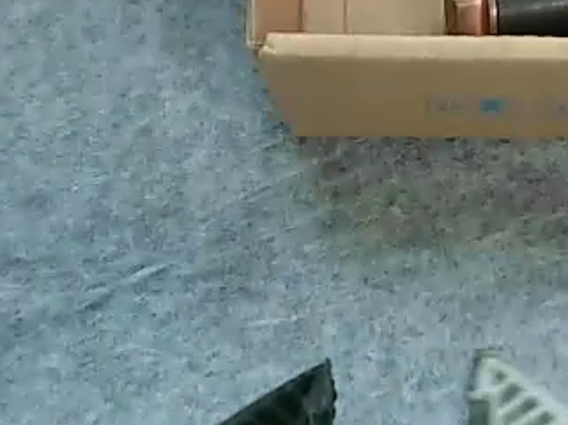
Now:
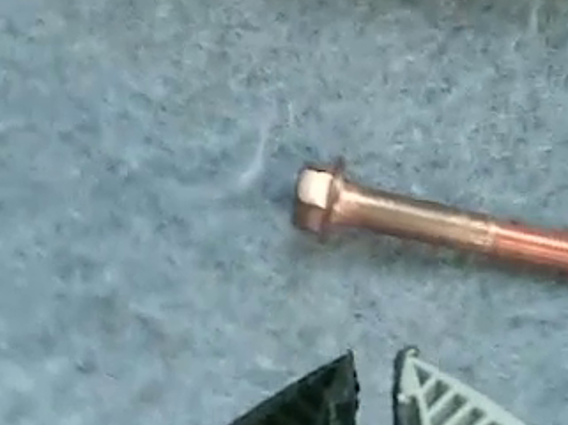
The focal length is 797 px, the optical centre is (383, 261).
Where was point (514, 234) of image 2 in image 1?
out of view
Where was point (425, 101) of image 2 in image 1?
out of view
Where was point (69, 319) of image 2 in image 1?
out of view
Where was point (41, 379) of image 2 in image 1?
out of view
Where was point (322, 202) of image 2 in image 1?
out of view
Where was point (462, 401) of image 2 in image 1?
on the gripper
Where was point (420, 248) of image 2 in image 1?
out of view
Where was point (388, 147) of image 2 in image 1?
out of view
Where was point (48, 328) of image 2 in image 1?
out of view
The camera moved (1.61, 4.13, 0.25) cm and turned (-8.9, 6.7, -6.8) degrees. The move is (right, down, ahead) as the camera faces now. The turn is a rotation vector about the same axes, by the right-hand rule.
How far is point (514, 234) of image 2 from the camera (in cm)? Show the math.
Same point in image 1: out of view, so can't triangulate
Estimated depth ~ 18.8 cm
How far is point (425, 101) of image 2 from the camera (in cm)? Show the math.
Same point in image 1: out of view, so can't triangulate
Estimated depth ~ 19.1 cm
